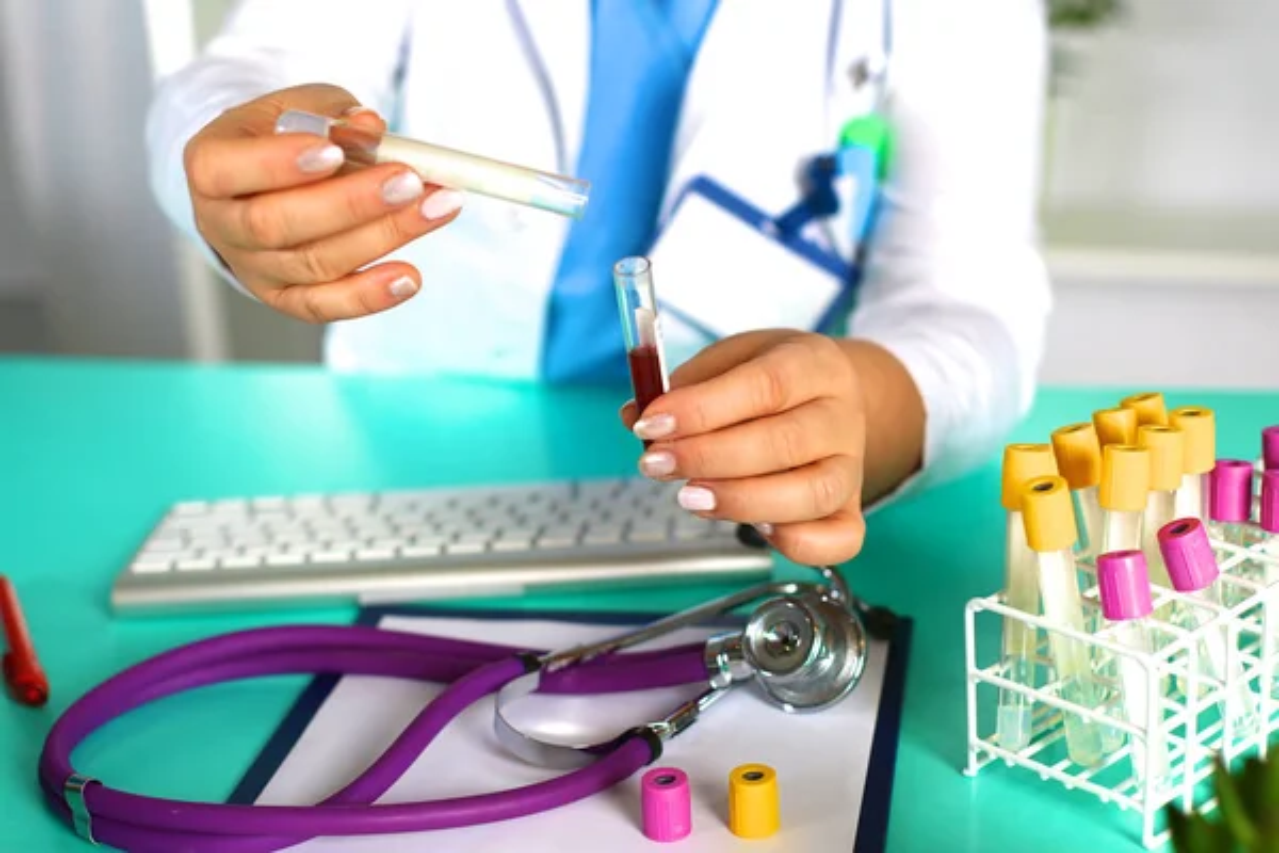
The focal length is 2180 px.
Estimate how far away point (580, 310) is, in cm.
114.4
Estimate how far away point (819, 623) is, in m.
0.773
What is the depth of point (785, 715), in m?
0.779
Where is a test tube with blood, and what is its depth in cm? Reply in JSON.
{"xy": [640, 329], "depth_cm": 73.9}
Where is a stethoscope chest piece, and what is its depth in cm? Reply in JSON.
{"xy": [804, 651], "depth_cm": 77.4}
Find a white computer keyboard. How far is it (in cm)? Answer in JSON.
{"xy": [431, 549], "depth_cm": 90.6}
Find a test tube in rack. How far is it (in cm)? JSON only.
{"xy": [1020, 589], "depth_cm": 73.4}
